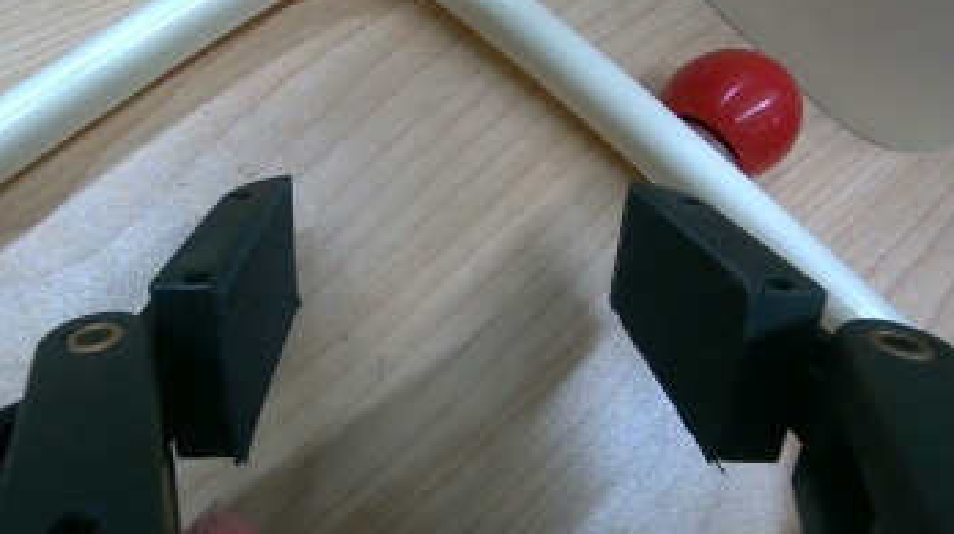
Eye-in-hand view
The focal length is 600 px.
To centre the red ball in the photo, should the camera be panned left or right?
Right
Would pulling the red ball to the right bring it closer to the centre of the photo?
No
